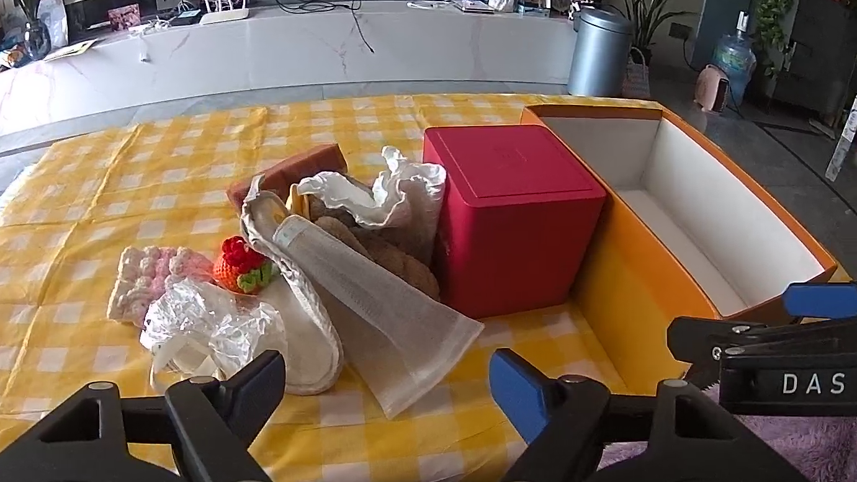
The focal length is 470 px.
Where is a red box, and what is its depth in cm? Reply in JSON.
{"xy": [520, 207], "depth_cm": 31.4}
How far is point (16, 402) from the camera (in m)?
0.286
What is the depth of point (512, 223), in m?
0.322
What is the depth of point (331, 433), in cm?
30.1
